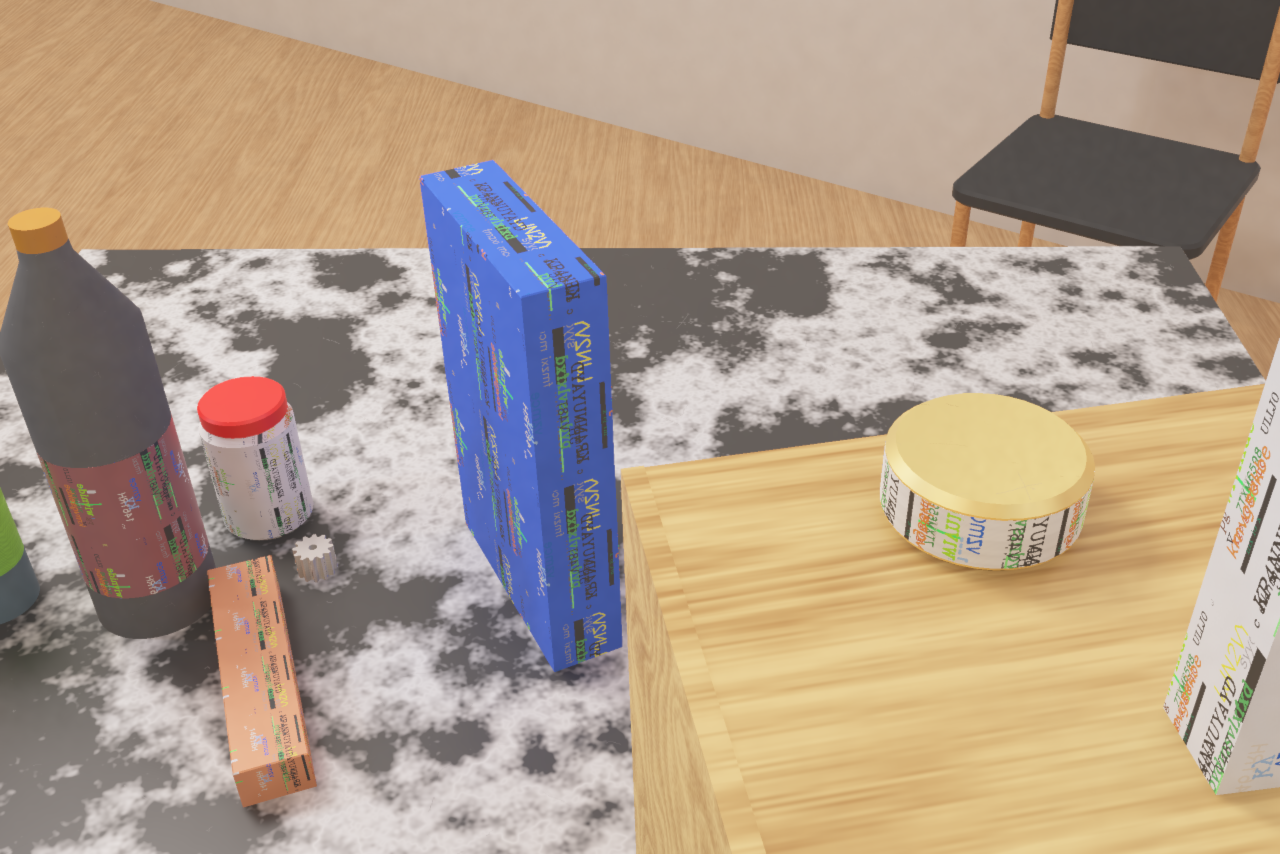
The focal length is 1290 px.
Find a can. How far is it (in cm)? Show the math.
Location: (986, 481)
Edge pixels: (883, 465), (1088, 499)
Span in pixels = sqrt((1088 - 883)**2 + (499 - 465)**2) = 208 px
Physical span ~ 8.1 cm
Depth = focal length * physical span / span in pixels = 1290 * 8.1 / 208 = 50.2 cm
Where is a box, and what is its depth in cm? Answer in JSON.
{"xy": [529, 405], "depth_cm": 75.8}
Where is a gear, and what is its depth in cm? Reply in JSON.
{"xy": [315, 558], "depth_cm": 95.9}
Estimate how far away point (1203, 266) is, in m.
2.891
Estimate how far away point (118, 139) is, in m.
3.711
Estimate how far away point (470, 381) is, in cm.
87.3
